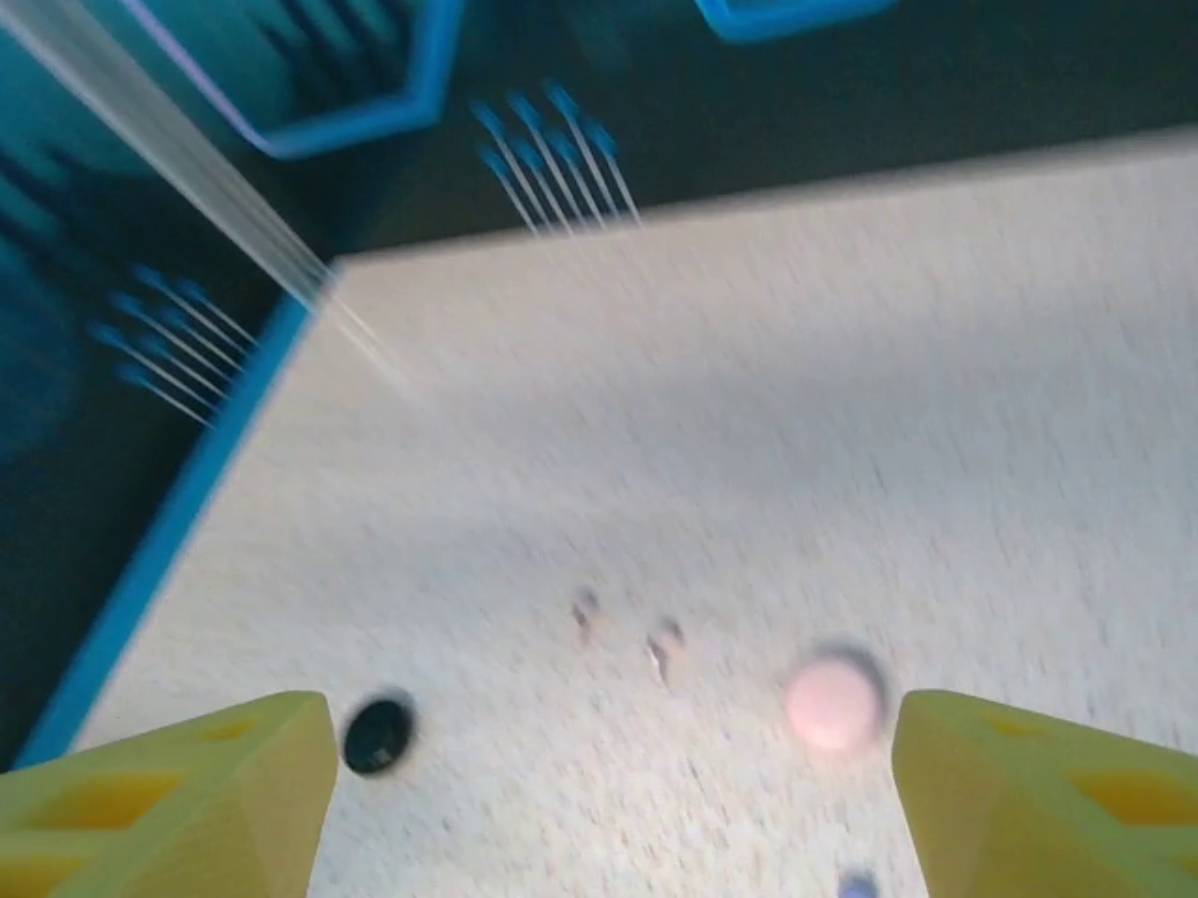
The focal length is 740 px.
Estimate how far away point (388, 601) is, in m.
0.547
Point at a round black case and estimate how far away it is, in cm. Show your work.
Pixel: (379, 736)
Endpoints: (379, 698), (379, 773)
Apparent size = 773 - 698 = 75 px
Physical size ≈ 4.6 cm
Depth = focal length × physical size / apparent size = 740 × 4.6 / 75 = 45.4 cm
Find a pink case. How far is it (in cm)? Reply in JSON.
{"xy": [833, 698], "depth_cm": 36.9}
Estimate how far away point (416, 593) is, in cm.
53.9
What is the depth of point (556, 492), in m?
0.537
